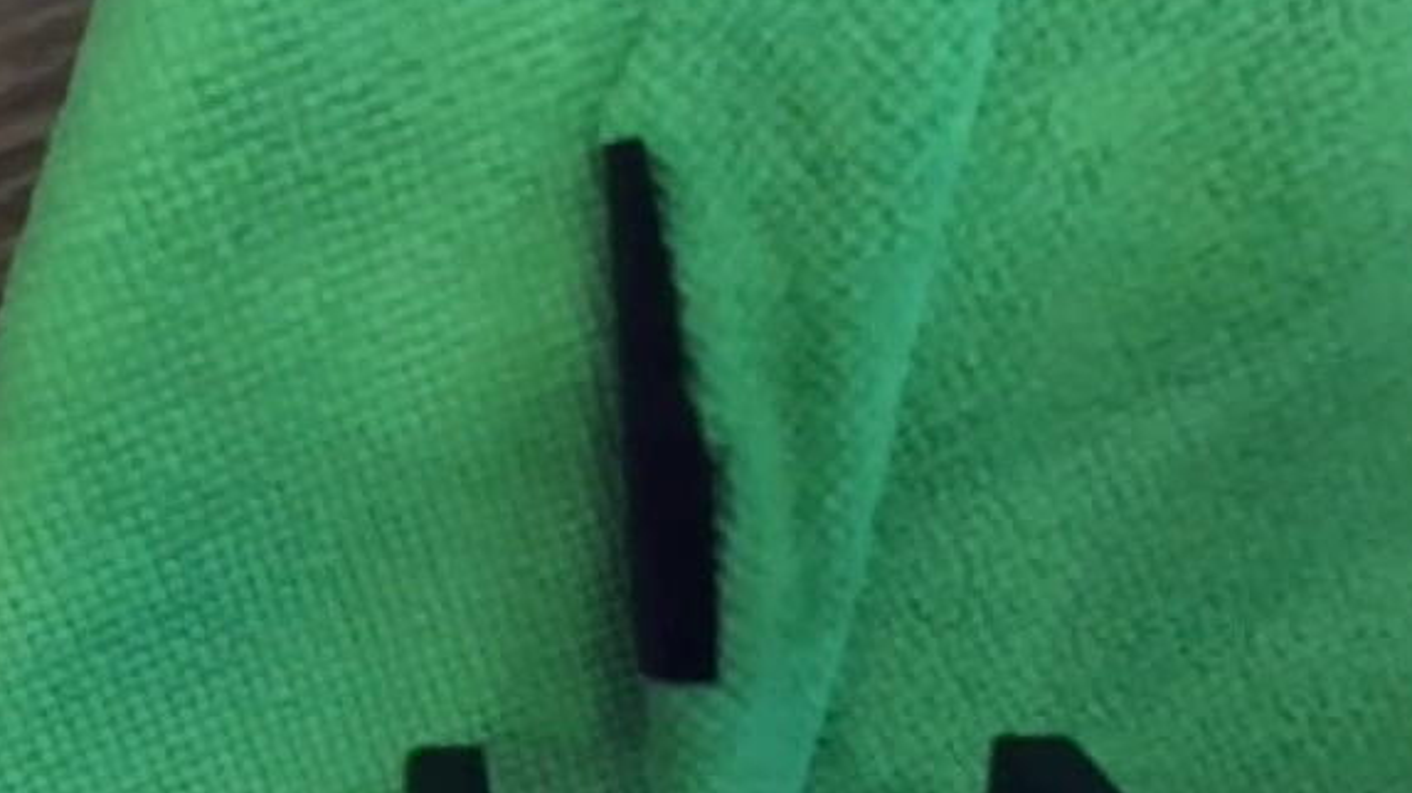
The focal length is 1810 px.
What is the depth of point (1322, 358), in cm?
18.2
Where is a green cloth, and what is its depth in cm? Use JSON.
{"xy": [1354, 161], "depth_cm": 17.6}
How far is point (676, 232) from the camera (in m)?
0.171
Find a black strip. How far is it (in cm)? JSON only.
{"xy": [673, 550], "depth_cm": 17.7}
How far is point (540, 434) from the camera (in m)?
0.182
